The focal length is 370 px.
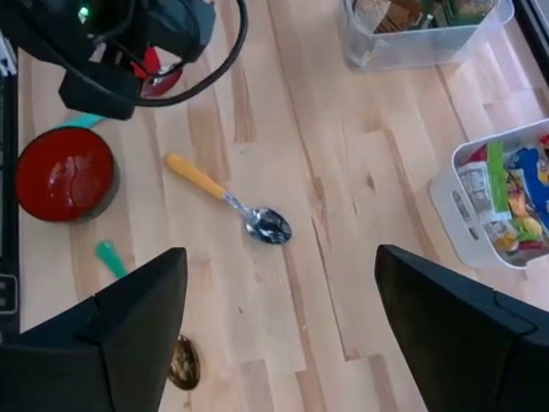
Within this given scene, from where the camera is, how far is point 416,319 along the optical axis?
88 mm

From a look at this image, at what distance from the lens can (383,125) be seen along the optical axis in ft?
1.649

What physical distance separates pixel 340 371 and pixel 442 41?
41.4 centimetres

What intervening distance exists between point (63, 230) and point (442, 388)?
1.554ft

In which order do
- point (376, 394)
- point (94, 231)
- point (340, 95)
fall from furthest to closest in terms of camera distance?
point (340, 95) → point (94, 231) → point (376, 394)

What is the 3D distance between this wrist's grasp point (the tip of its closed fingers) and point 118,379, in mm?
58

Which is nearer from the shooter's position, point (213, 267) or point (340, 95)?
point (213, 267)

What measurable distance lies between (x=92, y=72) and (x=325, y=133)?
296 mm

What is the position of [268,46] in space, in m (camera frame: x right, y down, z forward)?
(-0.010, -0.229, 0.532)

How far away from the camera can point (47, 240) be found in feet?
1.454

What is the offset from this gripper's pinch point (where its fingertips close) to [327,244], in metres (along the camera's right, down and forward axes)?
(0.059, 0.028, 0.346)

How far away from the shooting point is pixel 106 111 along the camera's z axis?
31.0 cm

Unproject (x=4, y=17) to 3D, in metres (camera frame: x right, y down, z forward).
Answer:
(-0.171, -0.119, 0.223)

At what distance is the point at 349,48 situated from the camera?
50.8 centimetres

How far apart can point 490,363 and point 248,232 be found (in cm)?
39.3

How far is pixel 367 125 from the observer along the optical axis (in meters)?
0.502

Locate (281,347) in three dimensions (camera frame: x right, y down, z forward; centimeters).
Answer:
(0.8, 15.9, 42.1)

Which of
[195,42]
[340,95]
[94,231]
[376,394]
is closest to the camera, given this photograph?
[195,42]

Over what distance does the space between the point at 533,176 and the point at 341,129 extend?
21.9cm

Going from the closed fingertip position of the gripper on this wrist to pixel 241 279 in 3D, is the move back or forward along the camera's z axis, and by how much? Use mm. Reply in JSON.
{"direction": "forward", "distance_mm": 330}

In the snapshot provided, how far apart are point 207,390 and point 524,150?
0.415 m

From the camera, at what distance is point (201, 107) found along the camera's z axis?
1.646ft

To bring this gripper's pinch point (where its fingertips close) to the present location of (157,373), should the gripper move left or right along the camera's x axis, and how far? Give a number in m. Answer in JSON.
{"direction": "left", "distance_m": 0.030}

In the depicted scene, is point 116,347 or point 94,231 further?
point 94,231

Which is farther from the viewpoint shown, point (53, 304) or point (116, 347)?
point (53, 304)

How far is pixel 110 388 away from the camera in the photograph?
0.198ft

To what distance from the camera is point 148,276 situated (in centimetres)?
8.2
